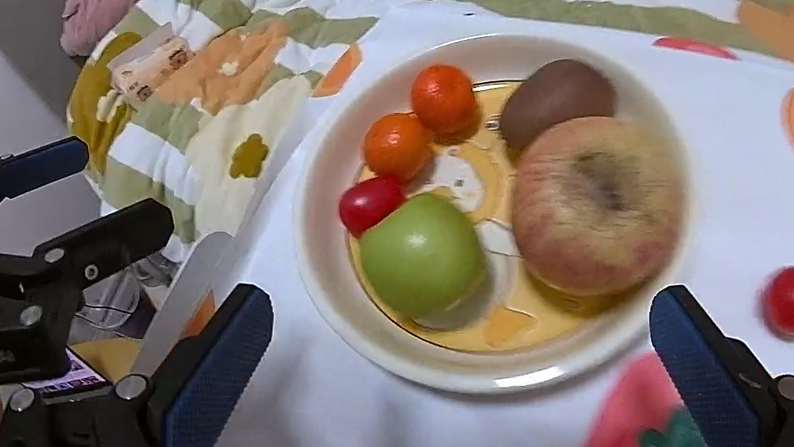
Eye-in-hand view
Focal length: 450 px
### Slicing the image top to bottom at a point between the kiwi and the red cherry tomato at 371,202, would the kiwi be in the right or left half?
Right

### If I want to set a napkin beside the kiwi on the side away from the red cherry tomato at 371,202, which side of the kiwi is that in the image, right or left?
Right

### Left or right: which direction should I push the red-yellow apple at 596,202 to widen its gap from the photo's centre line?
Right

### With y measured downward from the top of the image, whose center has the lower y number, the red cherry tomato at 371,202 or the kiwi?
The kiwi

